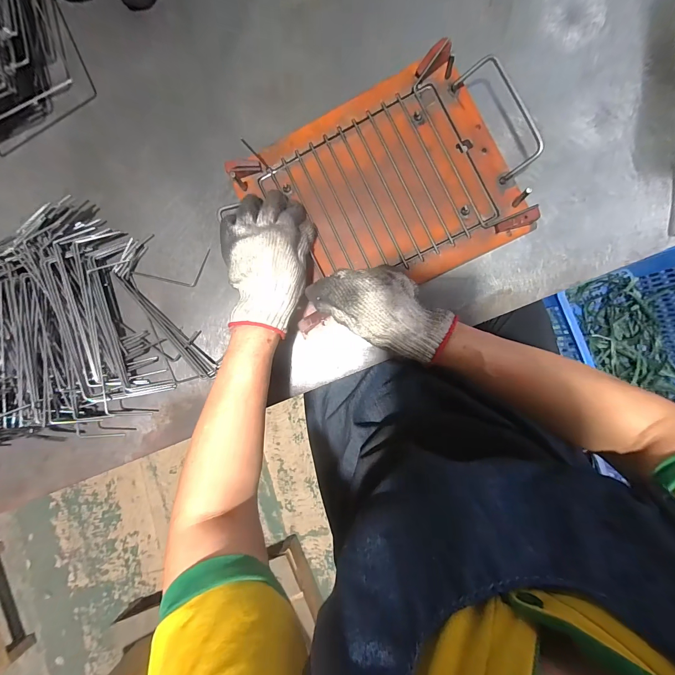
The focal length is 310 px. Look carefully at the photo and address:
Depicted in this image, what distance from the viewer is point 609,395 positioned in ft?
0.852

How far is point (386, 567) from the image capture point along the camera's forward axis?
0.733 feet

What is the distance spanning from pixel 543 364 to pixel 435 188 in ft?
0.778

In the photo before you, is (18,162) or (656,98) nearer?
(656,98)

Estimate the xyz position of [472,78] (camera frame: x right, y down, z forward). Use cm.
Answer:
(16.8, -32.3, 38.9)

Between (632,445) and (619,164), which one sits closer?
(632,445)

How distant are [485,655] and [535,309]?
0.524m

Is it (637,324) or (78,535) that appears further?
(78,535)

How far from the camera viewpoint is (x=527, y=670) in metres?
0.148

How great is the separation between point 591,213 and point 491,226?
0.401 ft

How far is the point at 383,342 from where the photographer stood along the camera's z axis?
1.034ft

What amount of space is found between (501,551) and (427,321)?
0.192 metres

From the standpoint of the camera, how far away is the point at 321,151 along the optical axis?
400 mm

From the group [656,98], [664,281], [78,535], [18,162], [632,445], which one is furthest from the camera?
[78,535]

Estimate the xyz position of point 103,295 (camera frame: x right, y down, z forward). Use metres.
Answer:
(-0.321, -0.058, 0.430)

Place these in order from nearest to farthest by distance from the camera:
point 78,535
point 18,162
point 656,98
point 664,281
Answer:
1. point 656,98
2. point 18,162
3. point 664,281
4. point 78,535

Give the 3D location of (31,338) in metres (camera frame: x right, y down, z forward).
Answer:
(-0.409, 0.001, 0.417)

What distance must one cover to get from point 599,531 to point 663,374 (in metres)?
1.108

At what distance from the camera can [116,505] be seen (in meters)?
1.234

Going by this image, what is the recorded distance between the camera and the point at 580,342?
73.0cm

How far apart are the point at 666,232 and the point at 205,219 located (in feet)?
1.850

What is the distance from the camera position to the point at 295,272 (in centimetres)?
33.7

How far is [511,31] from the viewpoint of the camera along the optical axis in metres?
0.385
